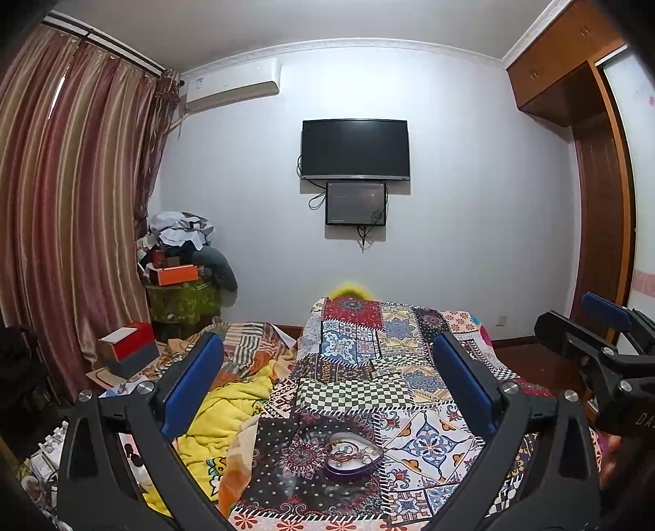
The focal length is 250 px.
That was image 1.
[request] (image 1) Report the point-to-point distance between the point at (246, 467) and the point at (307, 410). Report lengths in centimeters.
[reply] 17.7cm
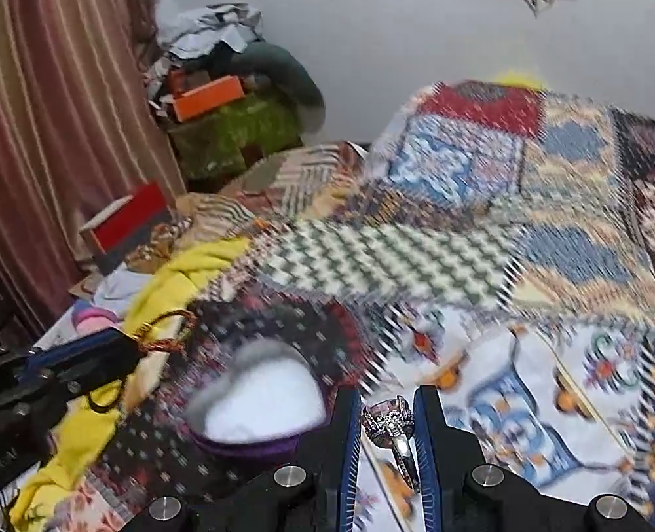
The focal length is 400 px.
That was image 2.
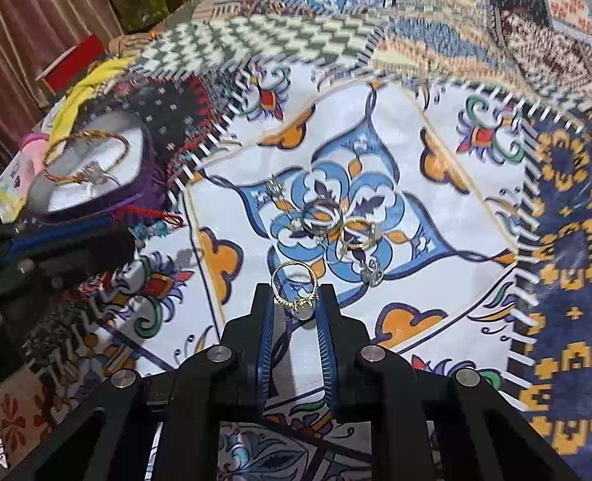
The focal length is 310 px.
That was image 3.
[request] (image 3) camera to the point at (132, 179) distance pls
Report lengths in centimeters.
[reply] 14.7cm
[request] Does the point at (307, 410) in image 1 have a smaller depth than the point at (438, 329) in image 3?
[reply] nope
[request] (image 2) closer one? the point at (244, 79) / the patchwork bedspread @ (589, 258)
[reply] the patchwork bedspread @ (589, 258)
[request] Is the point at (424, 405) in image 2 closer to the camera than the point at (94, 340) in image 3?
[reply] yep
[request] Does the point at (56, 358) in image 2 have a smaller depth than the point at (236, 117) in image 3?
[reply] yep
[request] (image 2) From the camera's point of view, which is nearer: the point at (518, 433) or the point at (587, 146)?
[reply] the point at (518, 433)
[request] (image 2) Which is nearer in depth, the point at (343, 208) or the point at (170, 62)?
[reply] the point at (343, 208)
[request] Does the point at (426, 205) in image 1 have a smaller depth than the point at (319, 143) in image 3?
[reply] nope
